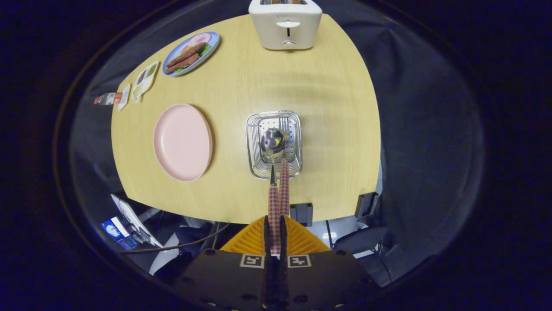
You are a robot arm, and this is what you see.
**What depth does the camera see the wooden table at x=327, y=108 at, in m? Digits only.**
0.268

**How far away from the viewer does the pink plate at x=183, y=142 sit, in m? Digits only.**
0.291

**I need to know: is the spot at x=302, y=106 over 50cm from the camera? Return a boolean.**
False

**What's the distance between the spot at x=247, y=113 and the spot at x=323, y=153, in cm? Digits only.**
19.0

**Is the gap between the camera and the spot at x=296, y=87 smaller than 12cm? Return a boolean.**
False

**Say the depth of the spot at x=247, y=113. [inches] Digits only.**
10.9

